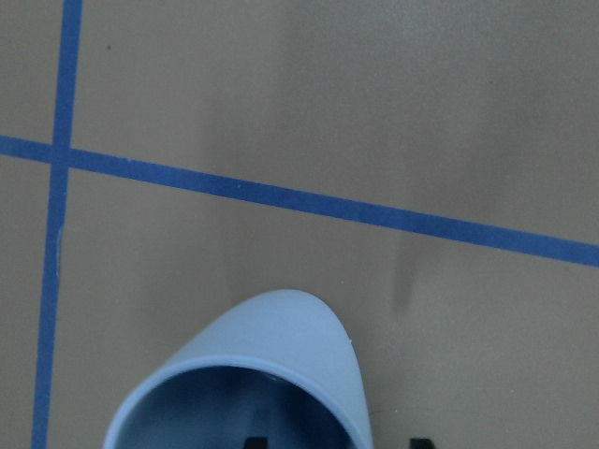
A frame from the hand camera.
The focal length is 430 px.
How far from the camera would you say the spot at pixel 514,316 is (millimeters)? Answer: The camera is 206 mm from the spot at pixel 514,316.
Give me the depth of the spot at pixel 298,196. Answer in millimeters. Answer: Its depth is about 208 mm.
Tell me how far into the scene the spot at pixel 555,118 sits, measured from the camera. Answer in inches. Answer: That's 7.4 in.
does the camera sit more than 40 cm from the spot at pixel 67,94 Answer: no
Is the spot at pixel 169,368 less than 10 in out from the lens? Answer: yes
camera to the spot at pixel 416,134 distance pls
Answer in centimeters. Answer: Roughly 19.7 cm.
